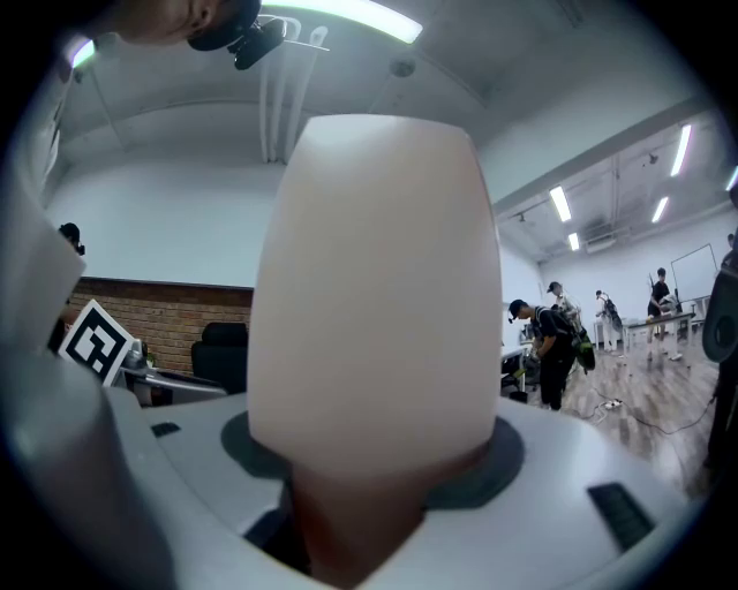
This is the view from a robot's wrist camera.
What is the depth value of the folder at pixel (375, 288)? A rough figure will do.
53 mm.
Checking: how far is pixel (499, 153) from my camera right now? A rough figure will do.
1113 mm.
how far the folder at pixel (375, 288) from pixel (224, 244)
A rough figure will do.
1606 mm.
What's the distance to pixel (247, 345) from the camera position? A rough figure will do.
1077 mm.
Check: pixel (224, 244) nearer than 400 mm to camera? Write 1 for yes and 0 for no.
0
